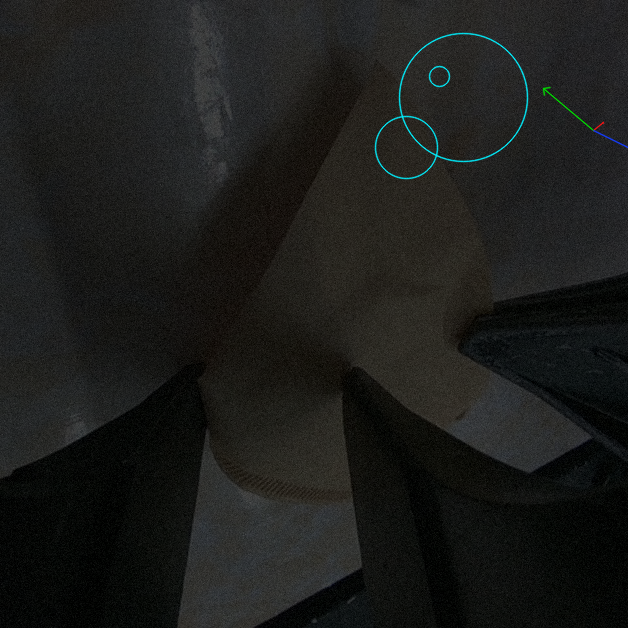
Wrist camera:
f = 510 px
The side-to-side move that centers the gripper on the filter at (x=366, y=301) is 0.03 meters right.
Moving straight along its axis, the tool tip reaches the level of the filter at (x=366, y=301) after 0.03 meters.
